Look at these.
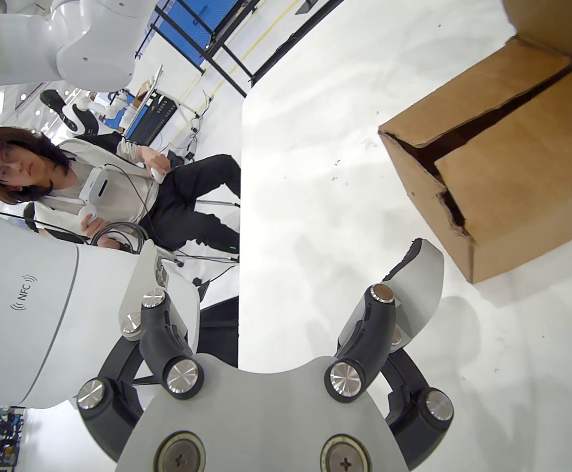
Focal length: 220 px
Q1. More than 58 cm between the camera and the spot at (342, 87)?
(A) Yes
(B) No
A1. (B)

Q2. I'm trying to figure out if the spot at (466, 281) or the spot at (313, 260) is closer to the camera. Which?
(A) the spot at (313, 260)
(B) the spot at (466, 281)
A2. (B)

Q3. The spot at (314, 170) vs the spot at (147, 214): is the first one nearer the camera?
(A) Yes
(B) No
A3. (A)

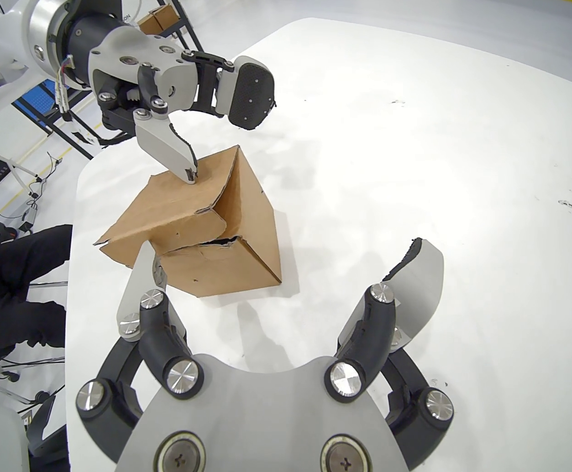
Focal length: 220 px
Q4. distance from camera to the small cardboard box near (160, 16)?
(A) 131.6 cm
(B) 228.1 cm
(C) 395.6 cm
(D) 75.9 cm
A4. (D)

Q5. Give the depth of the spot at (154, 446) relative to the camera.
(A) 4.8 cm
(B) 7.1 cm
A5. (A)

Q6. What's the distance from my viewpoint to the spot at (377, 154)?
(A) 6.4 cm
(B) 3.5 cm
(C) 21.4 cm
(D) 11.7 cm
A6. (C)

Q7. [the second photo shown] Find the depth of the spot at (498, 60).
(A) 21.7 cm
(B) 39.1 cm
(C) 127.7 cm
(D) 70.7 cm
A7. (A)

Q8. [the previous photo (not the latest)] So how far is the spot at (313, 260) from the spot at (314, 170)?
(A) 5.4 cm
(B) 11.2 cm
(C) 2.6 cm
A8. (B)

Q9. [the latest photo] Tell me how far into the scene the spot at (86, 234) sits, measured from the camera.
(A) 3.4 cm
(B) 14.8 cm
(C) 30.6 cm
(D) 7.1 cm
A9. (C)

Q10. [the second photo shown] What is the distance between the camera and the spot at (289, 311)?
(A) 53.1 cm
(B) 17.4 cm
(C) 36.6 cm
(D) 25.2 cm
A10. (B)

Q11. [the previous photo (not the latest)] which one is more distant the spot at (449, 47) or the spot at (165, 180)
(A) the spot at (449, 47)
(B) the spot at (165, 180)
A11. (B)

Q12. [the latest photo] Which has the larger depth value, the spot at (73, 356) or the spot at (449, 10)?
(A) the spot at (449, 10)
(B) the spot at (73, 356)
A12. (A)

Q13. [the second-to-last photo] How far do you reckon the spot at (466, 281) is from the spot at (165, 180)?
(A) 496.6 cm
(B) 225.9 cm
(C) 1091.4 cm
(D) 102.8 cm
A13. (D)

